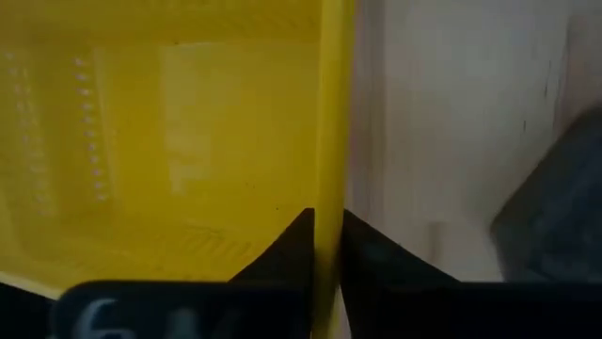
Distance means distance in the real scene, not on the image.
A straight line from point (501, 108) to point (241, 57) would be 18 cm long.
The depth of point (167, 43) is 19 cm.
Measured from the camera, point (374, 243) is 8 cm away.
